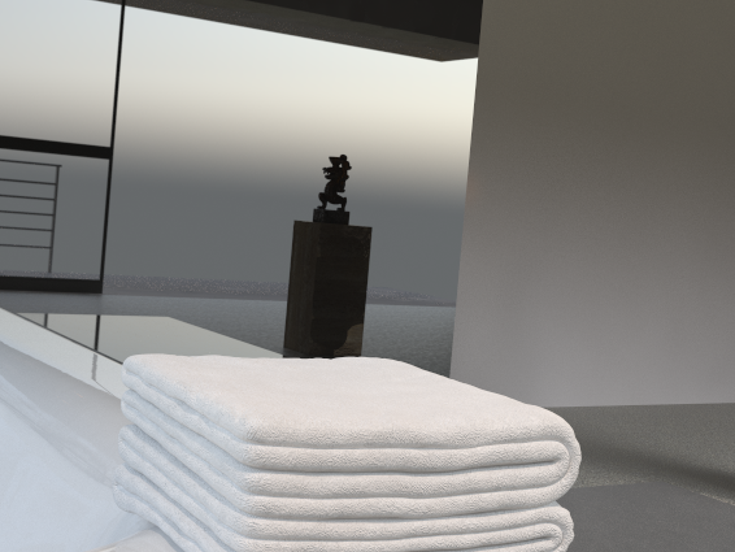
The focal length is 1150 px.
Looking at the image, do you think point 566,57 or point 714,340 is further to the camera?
point 714,340

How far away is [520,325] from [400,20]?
1.38m

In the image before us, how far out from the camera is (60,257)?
3850 millimetres

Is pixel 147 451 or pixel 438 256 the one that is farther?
pixel 438 256

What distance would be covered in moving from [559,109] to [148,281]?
1936 mm

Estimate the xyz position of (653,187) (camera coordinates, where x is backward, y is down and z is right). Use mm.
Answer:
(-5202, -403, 1307)

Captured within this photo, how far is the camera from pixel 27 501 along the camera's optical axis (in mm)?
1507

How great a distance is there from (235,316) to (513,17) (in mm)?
1703

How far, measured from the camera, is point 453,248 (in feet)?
15.3

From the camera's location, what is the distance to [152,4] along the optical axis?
155 inches

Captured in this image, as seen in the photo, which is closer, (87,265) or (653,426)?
(87,265)

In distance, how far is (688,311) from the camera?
539 centimetres

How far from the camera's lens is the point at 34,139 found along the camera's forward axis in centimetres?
377

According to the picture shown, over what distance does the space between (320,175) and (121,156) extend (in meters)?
0.76

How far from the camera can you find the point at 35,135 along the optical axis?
3.77 metres

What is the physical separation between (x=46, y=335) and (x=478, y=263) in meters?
2.81

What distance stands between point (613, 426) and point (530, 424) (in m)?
3.85

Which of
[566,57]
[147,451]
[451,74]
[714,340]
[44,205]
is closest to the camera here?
[147,451]

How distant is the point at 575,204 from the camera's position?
16.3 ft

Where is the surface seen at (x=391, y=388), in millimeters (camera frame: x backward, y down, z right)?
(-1009, 99, 21)

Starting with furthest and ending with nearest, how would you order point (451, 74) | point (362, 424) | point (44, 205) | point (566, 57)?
point (566, 57) → point (451, 74) → point (44, 205) → point (362, 424)

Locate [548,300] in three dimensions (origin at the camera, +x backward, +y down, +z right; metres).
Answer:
(-4.95, 0.11, 0.78)

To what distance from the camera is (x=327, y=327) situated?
440 centimetres
